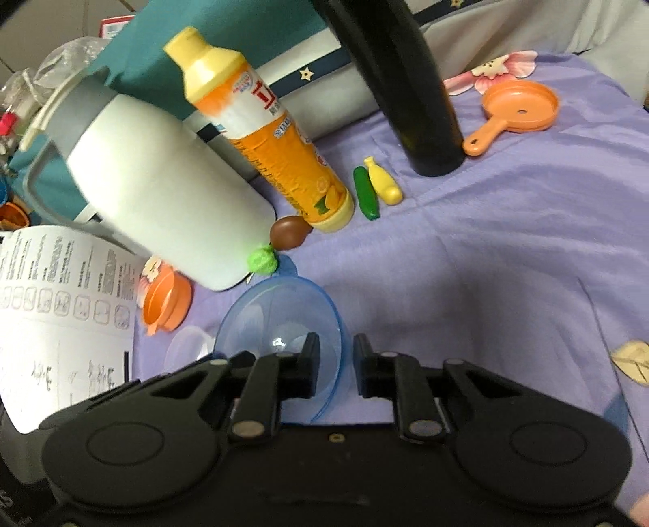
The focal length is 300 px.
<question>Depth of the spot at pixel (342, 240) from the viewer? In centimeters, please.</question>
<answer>Around 30.8 centimeters.</answer>
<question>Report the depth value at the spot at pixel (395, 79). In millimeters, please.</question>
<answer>Around 207 millimeters.</answer>
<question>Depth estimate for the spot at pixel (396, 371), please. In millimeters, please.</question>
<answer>Around 85 millimeters.</answer>
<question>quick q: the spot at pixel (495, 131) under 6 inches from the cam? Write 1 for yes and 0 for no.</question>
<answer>0</answer>
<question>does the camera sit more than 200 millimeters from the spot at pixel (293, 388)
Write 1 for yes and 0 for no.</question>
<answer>0</answer>
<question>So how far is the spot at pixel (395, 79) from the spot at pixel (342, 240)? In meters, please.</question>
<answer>Around 0.166 meters.</answer>
